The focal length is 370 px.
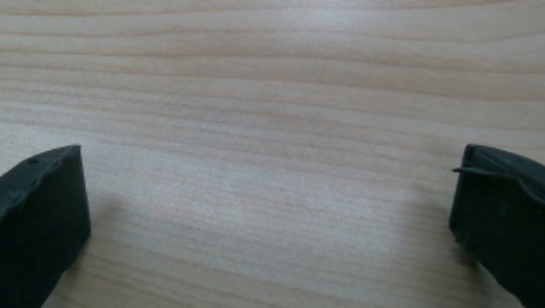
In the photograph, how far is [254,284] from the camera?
0.092 meters

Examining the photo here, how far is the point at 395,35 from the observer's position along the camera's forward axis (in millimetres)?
129

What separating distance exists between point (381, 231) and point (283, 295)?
0.099 feet

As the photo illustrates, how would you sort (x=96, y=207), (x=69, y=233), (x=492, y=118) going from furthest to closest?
(x=492, y=118) > (x=96, y=207) > (x=69, y=233)

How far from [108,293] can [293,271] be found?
0.148 feet

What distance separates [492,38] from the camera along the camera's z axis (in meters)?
0.132

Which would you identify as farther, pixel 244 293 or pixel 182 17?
pixel 182 17

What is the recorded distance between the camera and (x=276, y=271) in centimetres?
9.4

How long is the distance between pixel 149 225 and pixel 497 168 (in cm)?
7.9

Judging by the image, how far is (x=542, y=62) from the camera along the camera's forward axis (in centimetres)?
12.9

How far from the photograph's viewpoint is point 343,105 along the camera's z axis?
11.6 cm

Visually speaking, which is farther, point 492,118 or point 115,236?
point 492,118

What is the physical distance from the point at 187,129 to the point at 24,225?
5.4cm

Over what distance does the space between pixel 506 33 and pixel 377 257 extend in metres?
0.093

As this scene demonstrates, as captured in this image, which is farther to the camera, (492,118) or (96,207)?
(492,118)

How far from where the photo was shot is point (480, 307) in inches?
3.74

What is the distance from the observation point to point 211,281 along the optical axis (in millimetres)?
91

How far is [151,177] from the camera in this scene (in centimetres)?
10.1

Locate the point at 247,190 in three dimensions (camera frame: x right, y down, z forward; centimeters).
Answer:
(-0.7, 1.0, 10.2)

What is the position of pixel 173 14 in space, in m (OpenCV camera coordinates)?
(-0.035, -0.049, 0.126)

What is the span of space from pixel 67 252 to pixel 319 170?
0.066 meters

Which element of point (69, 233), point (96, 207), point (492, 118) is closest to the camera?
point (69, 233)

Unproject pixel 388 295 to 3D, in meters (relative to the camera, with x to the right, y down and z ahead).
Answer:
(0.027, 0.034, 0.094)
